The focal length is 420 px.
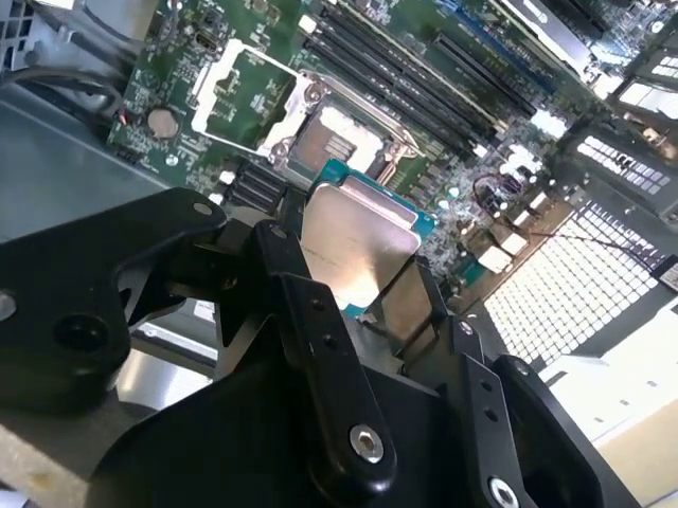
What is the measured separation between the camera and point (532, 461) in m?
0.096

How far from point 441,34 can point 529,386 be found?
0.237 meters

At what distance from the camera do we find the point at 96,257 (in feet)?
0.245

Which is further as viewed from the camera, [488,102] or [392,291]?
[488,102]

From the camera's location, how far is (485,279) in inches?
13.74

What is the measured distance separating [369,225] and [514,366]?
0.060m

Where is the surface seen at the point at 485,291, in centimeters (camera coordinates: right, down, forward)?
(12.2, 3.2, 34.5)

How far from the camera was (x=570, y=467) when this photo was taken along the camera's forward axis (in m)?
0.088

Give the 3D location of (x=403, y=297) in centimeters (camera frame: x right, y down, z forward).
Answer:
(2.2, 1.5, 14.5)

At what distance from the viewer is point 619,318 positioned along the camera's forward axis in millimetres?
235

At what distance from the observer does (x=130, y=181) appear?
0.959 feet

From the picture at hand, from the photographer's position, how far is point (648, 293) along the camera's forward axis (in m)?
0.224

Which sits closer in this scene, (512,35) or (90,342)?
(90,342)

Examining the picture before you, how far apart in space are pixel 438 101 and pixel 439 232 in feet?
0.353

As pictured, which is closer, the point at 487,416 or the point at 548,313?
the point at 487,416

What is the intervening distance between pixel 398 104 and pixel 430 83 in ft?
0.082

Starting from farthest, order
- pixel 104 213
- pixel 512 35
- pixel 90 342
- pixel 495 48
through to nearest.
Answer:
1. pixel 495 48
2. pixel 512 35
3. pixel 104 213
4. pixel 90 342

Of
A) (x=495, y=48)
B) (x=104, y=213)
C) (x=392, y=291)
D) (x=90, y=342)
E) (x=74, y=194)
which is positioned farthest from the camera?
(x=495, y=48)

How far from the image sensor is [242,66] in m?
0.276

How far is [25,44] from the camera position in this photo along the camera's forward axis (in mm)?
270

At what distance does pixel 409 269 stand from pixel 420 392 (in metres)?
0.065

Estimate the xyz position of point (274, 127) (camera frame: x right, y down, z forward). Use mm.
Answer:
(-43, -87, 288)

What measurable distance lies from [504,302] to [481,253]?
42mm
